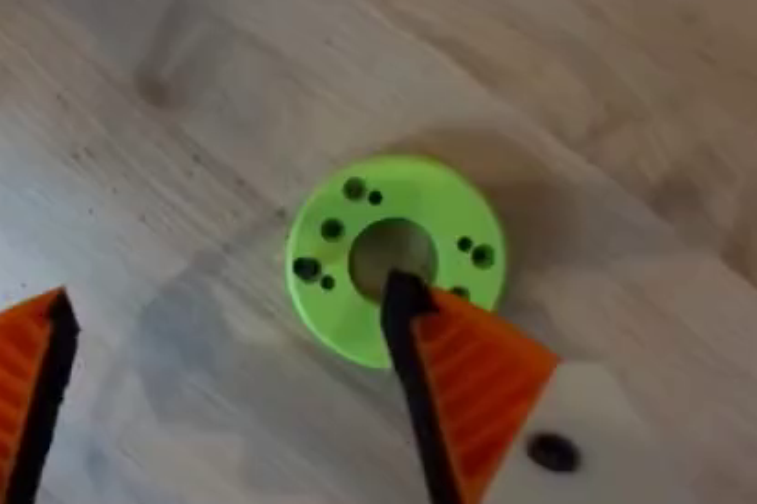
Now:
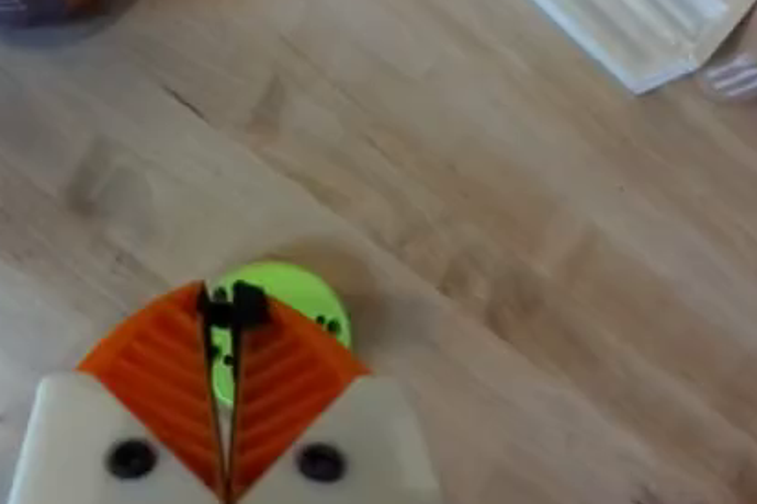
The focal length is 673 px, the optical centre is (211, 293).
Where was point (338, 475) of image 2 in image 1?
on the gripper
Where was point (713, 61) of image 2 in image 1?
out of view
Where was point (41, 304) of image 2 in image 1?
[104, 213]
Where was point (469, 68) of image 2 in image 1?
out of view
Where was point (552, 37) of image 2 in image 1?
out of view
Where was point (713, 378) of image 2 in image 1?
out of view
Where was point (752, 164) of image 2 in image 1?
out of view
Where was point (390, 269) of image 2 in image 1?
[574, 174]
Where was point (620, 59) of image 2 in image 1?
out of view
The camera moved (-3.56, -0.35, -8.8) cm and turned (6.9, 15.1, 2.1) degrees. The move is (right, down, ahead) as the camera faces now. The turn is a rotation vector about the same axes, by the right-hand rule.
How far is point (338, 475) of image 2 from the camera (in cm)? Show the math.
In image 1: it moves with the camera, so can't triangulate
Depth by eye ≈ 14.2 cm
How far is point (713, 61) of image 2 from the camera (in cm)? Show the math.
In image 1: out of view, so can't triangulate
Depth by eye ≈ 39.4 cm
